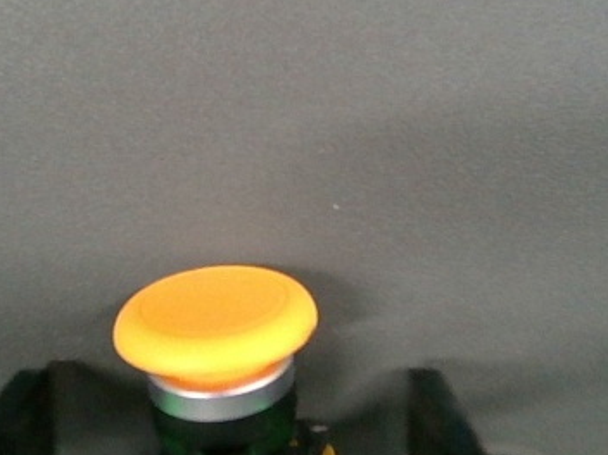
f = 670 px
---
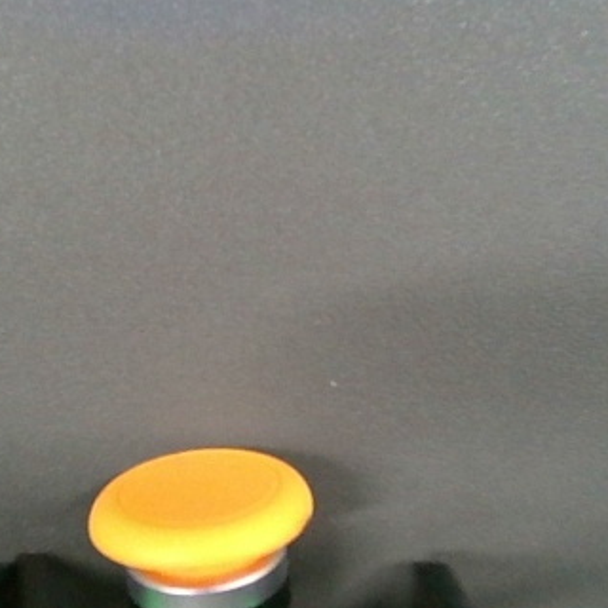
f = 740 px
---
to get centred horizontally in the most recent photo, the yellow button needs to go right.
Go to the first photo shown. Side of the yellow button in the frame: left.
